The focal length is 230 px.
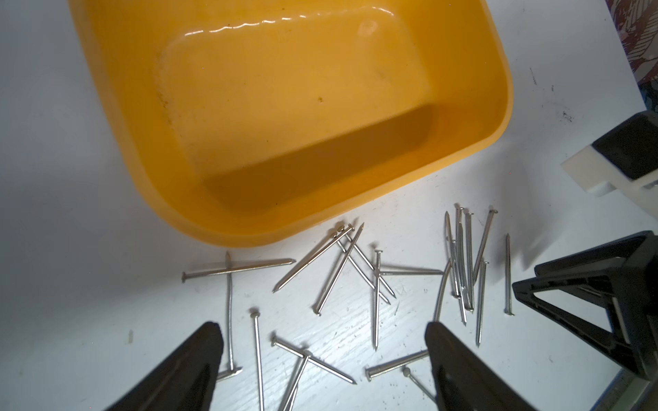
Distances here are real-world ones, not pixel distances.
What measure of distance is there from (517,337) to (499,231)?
3.91 inches

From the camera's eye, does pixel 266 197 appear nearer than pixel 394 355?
Yes

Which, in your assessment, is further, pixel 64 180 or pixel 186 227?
pixel 64 180

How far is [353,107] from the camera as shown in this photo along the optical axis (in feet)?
0.655

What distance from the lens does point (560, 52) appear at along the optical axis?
11.91 inches

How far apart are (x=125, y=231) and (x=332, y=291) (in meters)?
0.146

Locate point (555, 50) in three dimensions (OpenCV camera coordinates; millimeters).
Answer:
(292, -188, 300)

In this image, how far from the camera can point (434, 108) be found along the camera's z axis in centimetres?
21.6

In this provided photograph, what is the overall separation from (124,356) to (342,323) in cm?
14.1

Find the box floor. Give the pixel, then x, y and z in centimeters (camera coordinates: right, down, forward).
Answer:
[285, 106], at (-3.4, -7.4, 18.1)

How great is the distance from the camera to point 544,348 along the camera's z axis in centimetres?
24.6

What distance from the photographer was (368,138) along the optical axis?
201 millimetres

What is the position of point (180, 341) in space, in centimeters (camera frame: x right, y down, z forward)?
(-9.6, 8.2, 15.0)

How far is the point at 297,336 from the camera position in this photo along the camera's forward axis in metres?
0.172

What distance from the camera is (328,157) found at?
0.189m

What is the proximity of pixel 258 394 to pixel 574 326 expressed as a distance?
0.228 m

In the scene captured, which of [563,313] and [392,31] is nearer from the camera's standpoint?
[563,313]

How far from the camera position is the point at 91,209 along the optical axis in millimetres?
142
